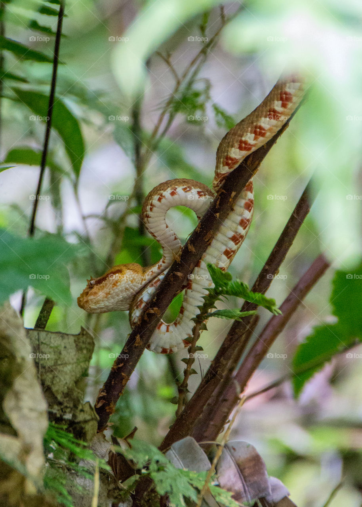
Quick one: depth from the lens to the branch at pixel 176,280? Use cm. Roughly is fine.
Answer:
Looks like 23cm.
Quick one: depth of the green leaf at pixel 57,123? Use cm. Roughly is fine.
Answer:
About 31cm.
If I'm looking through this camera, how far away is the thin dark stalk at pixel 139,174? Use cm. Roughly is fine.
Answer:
It's roughly 39cm from the lens.
